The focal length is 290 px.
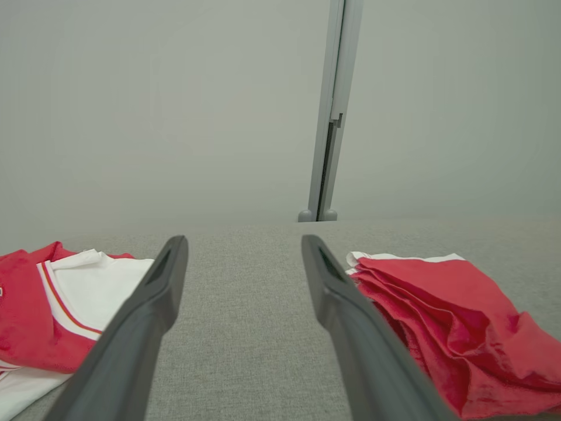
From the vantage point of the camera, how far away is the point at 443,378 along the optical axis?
188mm

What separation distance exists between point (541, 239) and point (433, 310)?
40.9cm

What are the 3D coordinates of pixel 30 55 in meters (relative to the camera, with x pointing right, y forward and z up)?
(-0.540, 0.566, 0.340)

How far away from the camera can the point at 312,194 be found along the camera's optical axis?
836 millimetres

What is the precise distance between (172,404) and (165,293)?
0.186 metres

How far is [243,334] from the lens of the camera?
0.264 meters

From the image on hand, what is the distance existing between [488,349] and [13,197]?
3.226 ft

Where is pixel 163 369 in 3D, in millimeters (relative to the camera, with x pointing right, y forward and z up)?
(-98, 226, -134)

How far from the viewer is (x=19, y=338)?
0.199m

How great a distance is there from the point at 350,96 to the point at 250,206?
1.240 feet

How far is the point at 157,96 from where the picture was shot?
65.2 centimetres

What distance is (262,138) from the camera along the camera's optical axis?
29.06 inches

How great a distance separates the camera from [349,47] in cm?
68.4

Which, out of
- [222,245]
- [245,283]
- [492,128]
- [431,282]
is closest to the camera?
[431,282]

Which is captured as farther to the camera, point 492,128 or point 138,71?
point 492,128

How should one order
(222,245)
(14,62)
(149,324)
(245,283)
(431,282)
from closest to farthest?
(149,324), (431,282), (245,283), (222,245), (14,62)

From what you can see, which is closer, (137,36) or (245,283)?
(245,283)

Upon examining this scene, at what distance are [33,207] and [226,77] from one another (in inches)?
24.44

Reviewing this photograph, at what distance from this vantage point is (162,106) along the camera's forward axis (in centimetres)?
66.3

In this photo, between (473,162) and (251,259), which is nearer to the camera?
(251,259)

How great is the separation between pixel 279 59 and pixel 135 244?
1.698 ft

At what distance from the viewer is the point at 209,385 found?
21.7cm

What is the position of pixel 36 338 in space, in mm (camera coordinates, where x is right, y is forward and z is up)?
(-197, 204, -104)
